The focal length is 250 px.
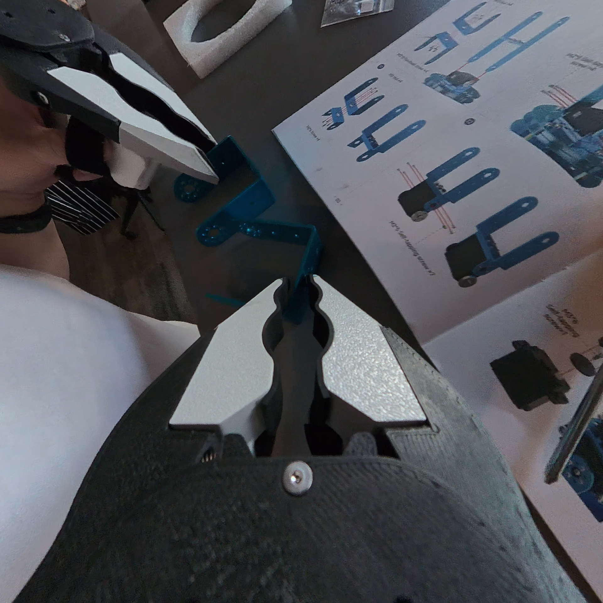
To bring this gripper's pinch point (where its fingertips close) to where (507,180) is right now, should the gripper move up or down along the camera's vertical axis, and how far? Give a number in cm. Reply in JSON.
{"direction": "up", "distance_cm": 4.9}

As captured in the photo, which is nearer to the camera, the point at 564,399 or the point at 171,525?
the point at 171,525

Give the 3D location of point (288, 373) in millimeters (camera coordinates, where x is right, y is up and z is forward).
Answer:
(-8, -44, 154)

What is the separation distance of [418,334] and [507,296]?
0.153 ft

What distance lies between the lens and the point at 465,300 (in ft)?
0.427

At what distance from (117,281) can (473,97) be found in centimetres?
233.1

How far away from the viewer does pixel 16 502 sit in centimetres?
13.0

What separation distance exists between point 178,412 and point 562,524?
15.4 cm

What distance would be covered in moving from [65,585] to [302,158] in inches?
8.62

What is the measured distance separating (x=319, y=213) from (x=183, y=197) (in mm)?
121

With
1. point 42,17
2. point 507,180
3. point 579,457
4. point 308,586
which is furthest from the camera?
point 42,17

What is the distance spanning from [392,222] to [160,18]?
44.1 cm

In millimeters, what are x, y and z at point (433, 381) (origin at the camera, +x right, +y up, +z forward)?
(39, -24, 75)

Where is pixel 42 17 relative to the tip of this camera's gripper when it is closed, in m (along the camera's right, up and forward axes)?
(-0.155, 0.159, 0.000)

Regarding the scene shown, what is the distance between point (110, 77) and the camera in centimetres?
17.6

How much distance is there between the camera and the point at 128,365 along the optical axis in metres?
0.215

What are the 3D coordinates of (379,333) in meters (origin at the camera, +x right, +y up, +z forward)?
(0.029, -0.012, 0.093)

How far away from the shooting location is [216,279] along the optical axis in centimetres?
18.9

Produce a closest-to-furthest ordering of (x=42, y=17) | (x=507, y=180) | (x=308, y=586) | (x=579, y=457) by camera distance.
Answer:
(x=308, y=586)
(x=579, y=457)
(x=507, y=180)
(x=42, y=17)

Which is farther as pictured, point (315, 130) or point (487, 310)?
point (315, 130)

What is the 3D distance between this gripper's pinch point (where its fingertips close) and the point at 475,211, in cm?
10.1

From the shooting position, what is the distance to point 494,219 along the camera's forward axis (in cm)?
12.9

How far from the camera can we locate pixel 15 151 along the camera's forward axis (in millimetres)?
174

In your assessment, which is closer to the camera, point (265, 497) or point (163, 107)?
point (265, 497)

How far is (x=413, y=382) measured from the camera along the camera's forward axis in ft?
0.243

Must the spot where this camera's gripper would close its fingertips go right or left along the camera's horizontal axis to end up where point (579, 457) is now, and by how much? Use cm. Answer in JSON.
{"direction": "right", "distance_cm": 11.7}

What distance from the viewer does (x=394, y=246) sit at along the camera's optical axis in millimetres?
141
